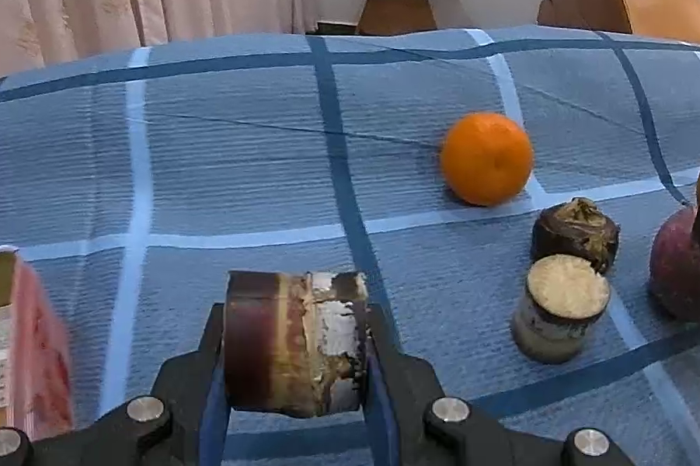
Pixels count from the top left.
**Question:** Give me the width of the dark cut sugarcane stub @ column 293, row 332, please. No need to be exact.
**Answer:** 29mm.

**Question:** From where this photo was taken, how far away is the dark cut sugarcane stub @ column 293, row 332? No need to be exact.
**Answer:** 94mm.

